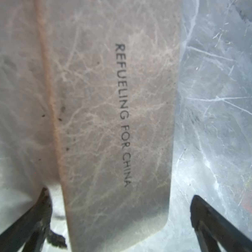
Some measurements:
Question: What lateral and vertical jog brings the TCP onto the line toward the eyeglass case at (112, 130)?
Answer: 5 mm left and 53 mm up.

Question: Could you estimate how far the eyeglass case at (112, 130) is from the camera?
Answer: 72 mm.

